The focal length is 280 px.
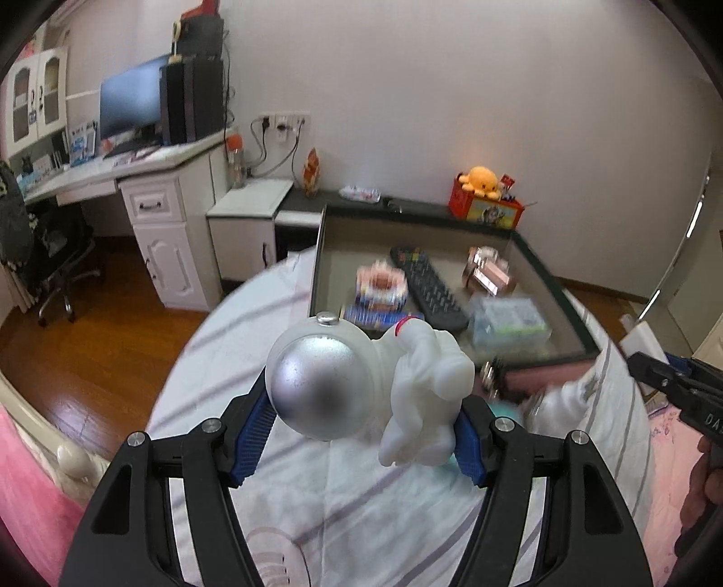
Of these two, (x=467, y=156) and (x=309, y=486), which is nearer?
(x=309, y=486)

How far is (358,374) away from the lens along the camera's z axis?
84 millimetres

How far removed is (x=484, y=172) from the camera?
42.07 inches

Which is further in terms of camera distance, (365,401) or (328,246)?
(328,246)

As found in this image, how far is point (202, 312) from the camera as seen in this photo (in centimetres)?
118.3

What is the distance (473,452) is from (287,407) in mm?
61

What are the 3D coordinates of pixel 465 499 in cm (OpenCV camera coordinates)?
(8.1, 14.7, 15.1)

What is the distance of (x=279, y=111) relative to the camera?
3.469 ft

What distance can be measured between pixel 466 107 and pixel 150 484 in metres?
1.480

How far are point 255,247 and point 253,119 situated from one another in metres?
0.646

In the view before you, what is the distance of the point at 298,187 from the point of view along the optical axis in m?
1.316

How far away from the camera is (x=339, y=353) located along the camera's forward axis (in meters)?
0.086

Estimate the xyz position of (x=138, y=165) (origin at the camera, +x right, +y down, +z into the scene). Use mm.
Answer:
(-763, -469, 679)

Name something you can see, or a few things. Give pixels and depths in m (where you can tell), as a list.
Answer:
- striped white bedspread (371,519): 0.140 m
- pink box (556,372): 0.196 m
- remote (427,288): 0.291 m
- clear case (508,319)
- astronaut (361,379): 0.084 m

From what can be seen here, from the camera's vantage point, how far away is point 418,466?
0.172 metres

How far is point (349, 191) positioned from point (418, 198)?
0.368 metres

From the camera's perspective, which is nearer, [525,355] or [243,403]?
[243,403]

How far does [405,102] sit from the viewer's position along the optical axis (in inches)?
40.52
